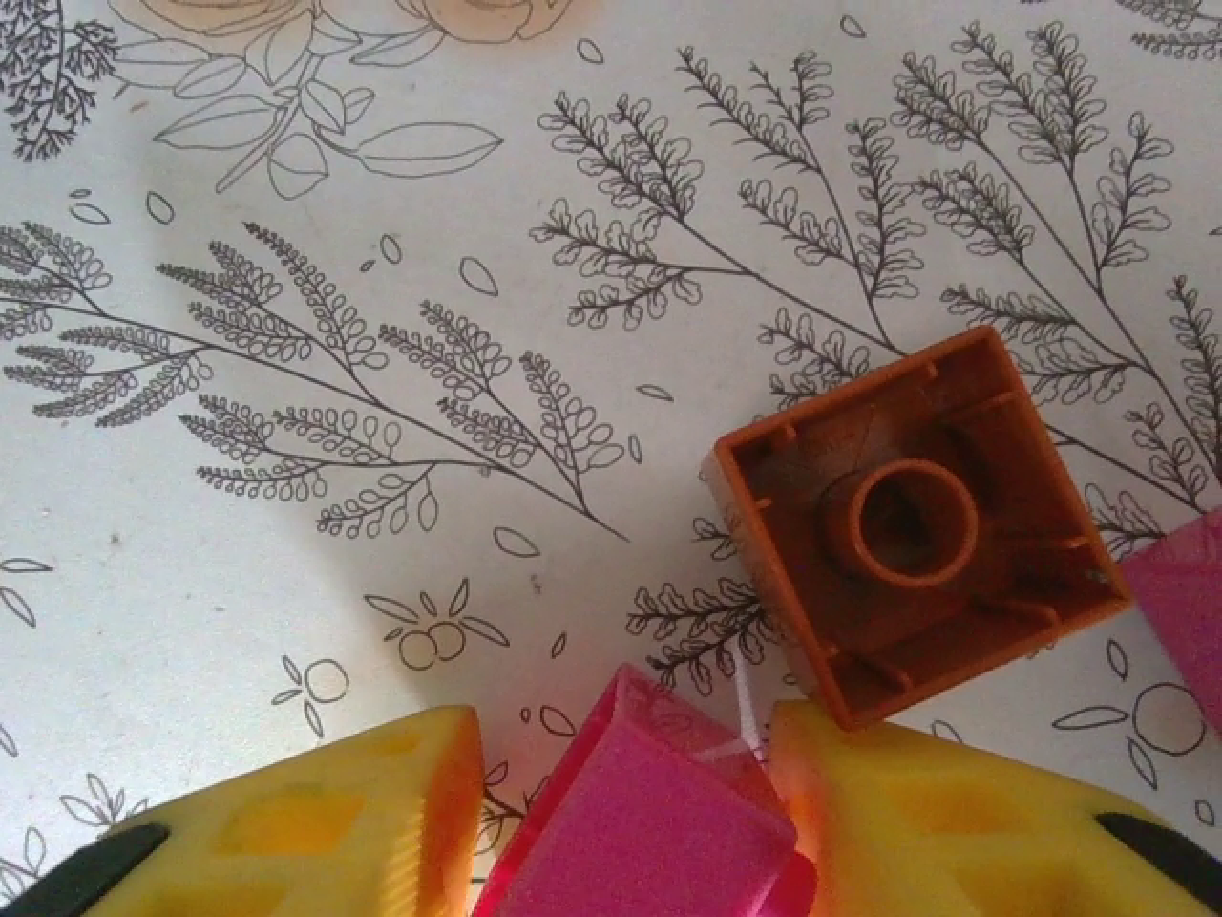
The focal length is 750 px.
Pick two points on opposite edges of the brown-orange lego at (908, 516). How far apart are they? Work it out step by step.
Physical span ≈ 3.1 cm
Opposite edges: (849, 384), (979, 673)
Span in pixels = √((979 − 849)² + (673 − 384)²) = 317 px
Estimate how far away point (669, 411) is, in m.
0.100
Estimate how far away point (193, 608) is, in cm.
9.9
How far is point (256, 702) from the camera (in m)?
0.097
